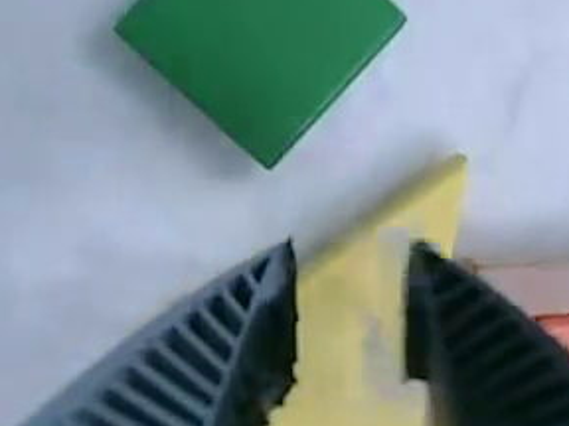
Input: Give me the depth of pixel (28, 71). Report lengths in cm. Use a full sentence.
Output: From the lens, pixel (28, 71) is about 14.9 centimetres away.
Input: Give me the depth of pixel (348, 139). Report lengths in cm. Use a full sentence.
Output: From the lens, pixel (348, 139) is about 15.5 centimetres away.
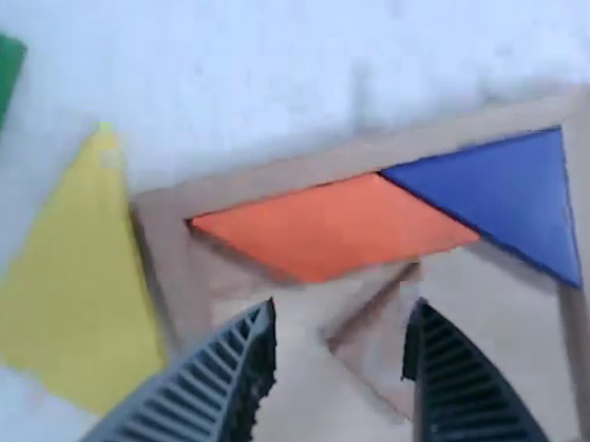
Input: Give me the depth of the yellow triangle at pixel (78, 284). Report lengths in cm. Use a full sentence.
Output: From the lens, the yellow triangle at pixel (78, 284) is about 13.4 centimetres away.
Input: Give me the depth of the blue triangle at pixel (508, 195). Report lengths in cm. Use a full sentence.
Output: From the lens, the blue triangle at pixel (508, 195) is about 13.4 centimetres away.
